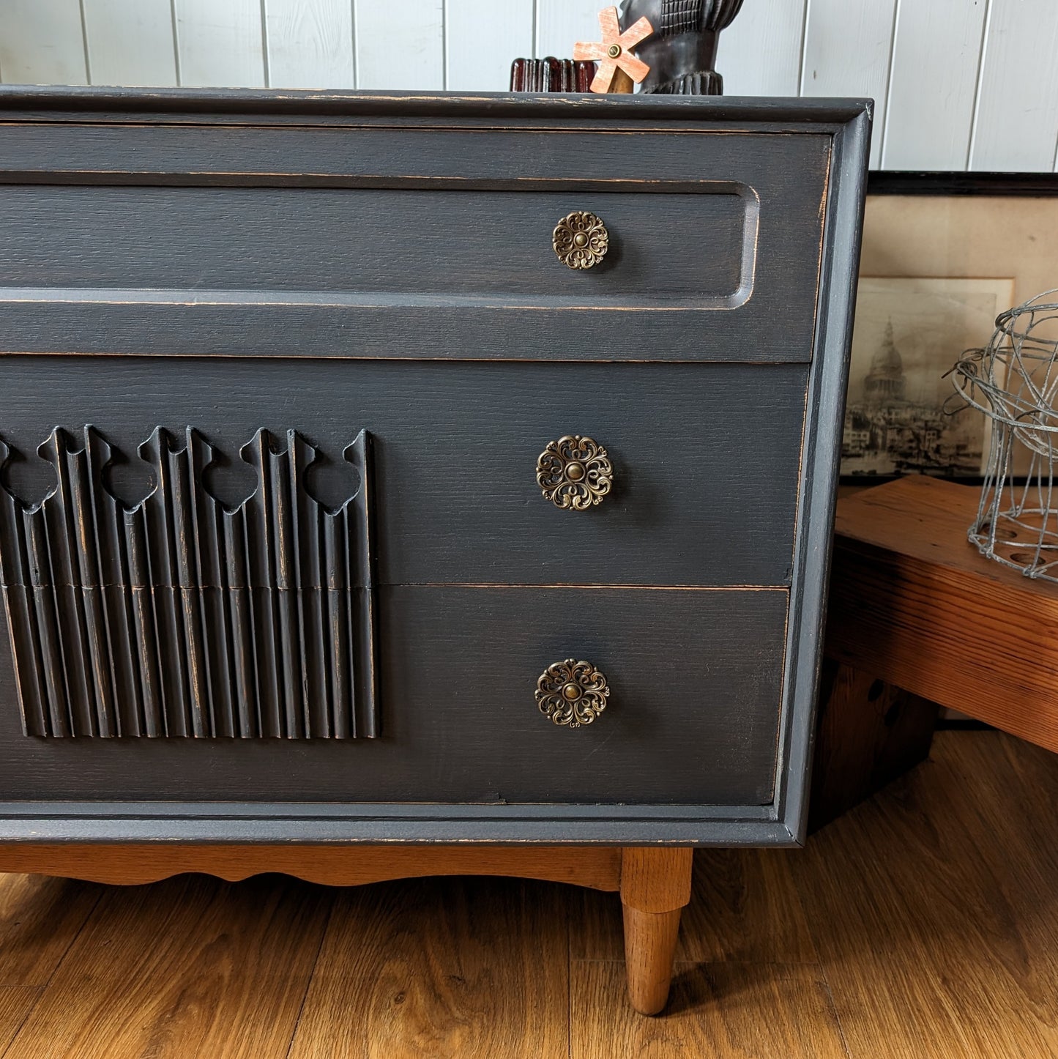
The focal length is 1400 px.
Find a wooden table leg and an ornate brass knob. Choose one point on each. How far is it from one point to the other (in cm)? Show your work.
Wooden table leg: pixel (652, 918), depth: about 124.8 cm
Ornate brass knob: pixel (574, 472), depth: about 112.1 cm
Gap in the image plane: about 39.8 cm
Depth gap = 124.8 - 112.1 = 12.7 cm
Total distance = sqrt(gap in the image plane^2 + depth gap^2) = sqrt(39.8^2 + 12.7^2) = 41.8 cm
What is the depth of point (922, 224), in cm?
155.7
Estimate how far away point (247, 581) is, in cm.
114.1
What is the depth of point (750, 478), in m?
1.131
